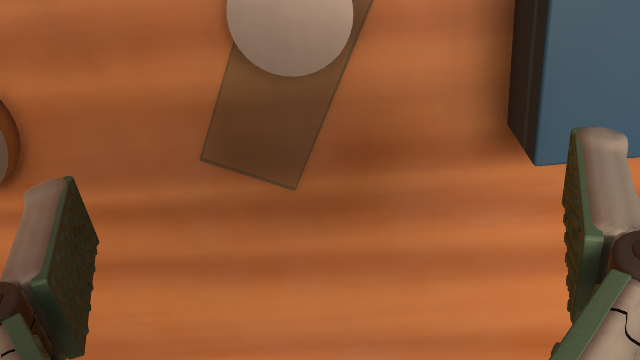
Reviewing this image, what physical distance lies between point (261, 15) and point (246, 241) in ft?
0.451

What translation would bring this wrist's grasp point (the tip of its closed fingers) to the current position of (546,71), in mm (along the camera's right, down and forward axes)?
(92, -46, 60)

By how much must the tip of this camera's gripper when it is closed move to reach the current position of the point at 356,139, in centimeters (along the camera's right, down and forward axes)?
(2.0, -2.3, 12.7)

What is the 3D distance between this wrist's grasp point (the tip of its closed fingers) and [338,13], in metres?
0.111

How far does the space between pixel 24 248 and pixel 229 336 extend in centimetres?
25.2

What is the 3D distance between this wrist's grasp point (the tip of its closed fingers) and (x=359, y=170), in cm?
13.9

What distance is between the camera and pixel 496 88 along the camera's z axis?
0.270 meters

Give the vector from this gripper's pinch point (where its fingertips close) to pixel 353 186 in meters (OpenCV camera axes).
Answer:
(0.019, 0.001, 0.142)

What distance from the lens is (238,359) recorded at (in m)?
0.374

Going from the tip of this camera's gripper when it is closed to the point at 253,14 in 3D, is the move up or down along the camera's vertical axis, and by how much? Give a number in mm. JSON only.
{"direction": "up", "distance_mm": 75}

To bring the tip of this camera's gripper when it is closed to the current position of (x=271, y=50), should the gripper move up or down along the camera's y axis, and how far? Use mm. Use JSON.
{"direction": "up", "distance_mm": 61}

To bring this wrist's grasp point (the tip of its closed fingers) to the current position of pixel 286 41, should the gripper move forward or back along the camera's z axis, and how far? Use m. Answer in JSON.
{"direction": "forward", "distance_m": 0.087}

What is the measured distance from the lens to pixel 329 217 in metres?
0.311

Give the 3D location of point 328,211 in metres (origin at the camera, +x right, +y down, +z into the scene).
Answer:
(0.005, 0.018, 0.309)

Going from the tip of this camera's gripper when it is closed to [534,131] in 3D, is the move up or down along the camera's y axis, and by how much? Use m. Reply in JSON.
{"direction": "up", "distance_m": 0.023}

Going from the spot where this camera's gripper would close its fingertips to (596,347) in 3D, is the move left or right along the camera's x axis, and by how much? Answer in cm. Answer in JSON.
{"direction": "right", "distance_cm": 4.4}

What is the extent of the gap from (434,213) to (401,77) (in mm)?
84

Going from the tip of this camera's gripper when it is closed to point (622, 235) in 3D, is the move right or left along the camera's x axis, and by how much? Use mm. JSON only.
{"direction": "right", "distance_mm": 59}

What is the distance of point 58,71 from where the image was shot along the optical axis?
27.0cm

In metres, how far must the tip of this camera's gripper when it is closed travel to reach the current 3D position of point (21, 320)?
0.082
